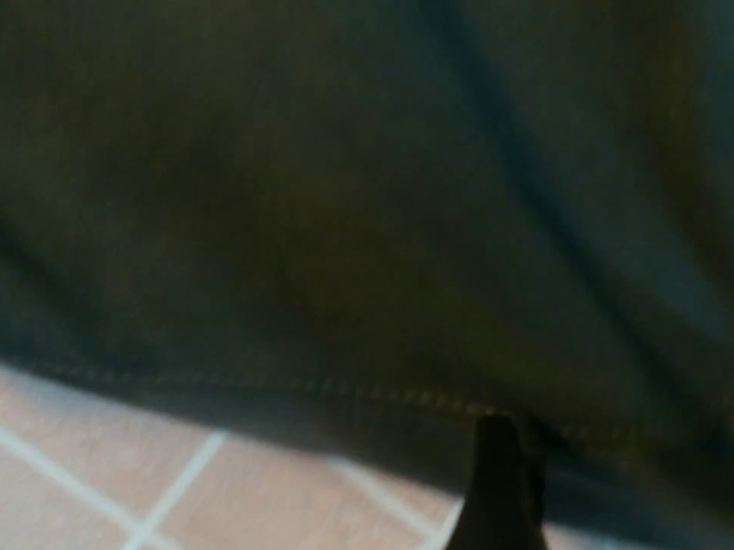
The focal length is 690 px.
Question: please estimate depth for the point at (429, 143)
Roughly is fine.
Answer: Approximately 13cm

Question: Say the depth of the point at (125, 76). Roughly is fine.
Answer: Approximately 13cm

Question: Tell me the distance from the camera to the point at (323, 328). Roughly is fine.
Answer: Approximately 13cm

Question: So how far away from us is the point at (544, 255) in this picture? Roughly is fine.
Answer: Approximately 13cm

Question: Can you tell how far the point at (662, 166) is from the camera? Roughly is fine.
Answer: Approximately 12cm

Question: Can you tell how far the point at (461, 37) is from the camera? Roughly is fine.
Answer: Approximately 12cm

Question: Need depth of the point at (487, 296) from the camera. Roughly is fine.
Answer: Approximately 13cm

